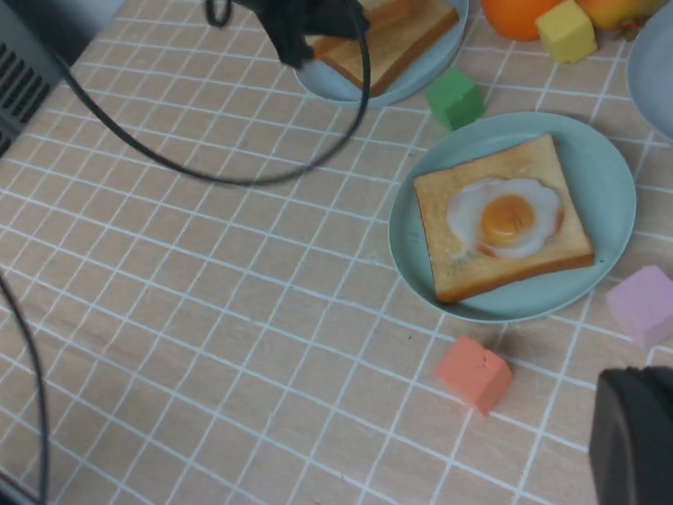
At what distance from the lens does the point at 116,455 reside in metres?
0.542

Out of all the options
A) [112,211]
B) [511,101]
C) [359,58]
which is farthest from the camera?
[112,211]

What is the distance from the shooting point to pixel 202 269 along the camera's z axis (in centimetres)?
60.6

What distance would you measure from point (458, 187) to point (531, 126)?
0.081 meters

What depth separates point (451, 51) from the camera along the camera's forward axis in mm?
589

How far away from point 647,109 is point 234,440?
1.339ft

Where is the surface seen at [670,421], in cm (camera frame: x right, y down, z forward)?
(4.8, 2.4, 8.9)

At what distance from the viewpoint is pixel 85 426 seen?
0.571 m

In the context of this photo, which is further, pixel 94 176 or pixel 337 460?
pixel 94 176

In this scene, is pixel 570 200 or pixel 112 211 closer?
pixel 570 200

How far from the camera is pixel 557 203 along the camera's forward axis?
45.2 centimetres

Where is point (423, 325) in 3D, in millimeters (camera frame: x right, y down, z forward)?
(66, 55, 477)

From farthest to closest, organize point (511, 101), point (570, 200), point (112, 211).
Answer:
point (112, 211) > point (511, 101) > point (570, 200)

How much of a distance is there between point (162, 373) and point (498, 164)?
1.097 feet

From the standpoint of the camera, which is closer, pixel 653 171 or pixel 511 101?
pixel 653 171

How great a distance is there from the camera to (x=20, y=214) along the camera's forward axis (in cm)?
77.2

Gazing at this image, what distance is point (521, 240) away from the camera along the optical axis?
17.60 inches

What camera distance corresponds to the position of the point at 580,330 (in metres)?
0.426

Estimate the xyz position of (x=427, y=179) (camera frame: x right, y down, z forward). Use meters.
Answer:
(0.074, -0.060, 0.515)

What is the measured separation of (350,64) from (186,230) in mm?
228

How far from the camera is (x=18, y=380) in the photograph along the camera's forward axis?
24.93 inches

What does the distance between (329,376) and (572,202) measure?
223 millimetres

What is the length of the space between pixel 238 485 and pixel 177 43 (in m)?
0.568
